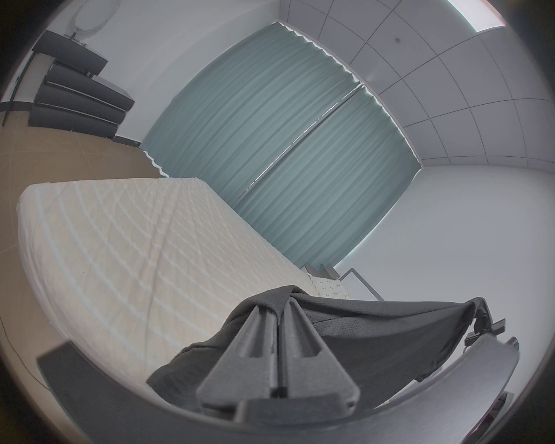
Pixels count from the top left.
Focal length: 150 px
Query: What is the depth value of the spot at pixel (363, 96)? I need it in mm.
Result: 1556 mm.
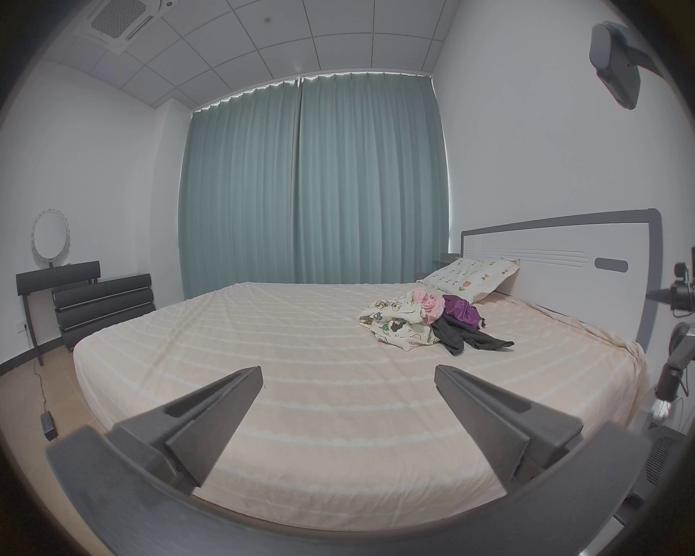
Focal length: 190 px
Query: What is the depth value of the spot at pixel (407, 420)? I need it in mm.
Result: 270 mm.
